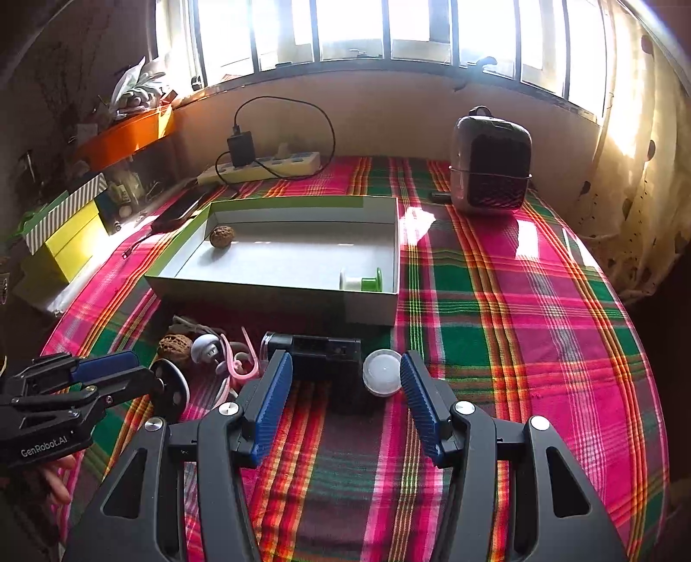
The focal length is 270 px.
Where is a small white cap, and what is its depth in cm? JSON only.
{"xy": [382, 363], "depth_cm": 15.9}
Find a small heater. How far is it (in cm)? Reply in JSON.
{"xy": [490, 151], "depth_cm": 25.0}
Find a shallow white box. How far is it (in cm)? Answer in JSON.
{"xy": [289, 252], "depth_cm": 27.2}
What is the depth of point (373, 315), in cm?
19.3
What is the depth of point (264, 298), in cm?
19.9
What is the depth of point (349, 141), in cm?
50.1
